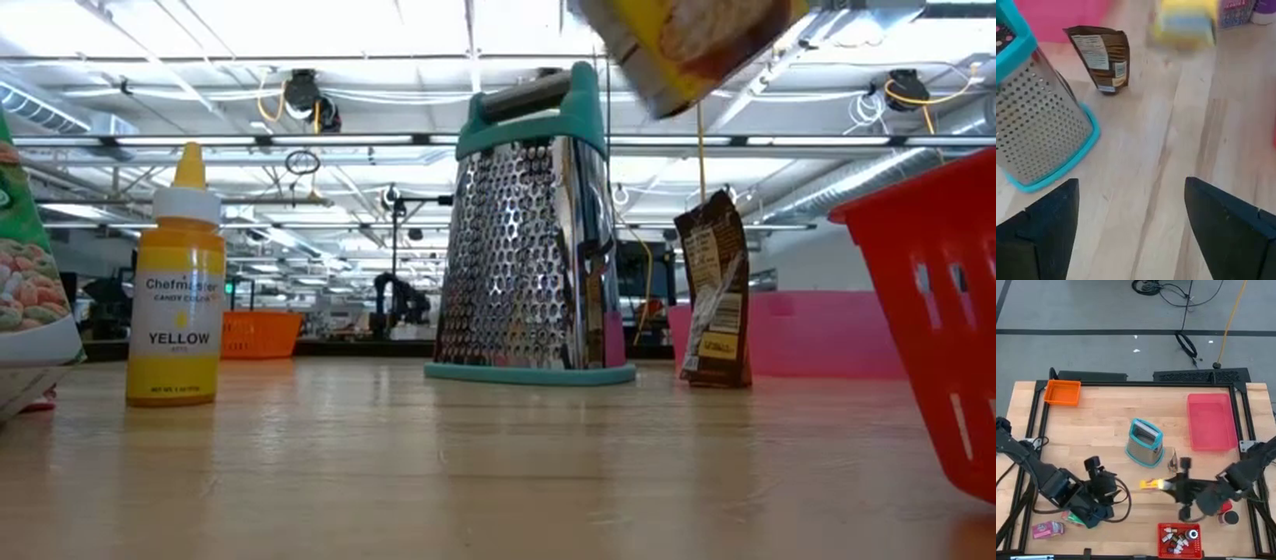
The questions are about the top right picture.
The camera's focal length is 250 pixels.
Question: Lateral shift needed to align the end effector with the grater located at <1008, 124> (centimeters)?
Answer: left 11 centimeters

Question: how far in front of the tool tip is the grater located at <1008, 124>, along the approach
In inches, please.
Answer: 6 inches

